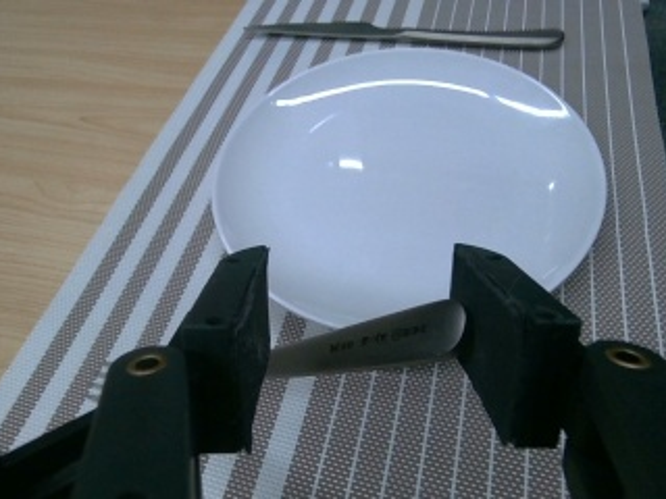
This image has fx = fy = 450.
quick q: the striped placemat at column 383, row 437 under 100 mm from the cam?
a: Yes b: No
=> b
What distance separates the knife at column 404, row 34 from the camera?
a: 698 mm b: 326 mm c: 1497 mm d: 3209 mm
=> b
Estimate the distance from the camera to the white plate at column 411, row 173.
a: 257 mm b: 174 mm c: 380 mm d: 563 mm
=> a
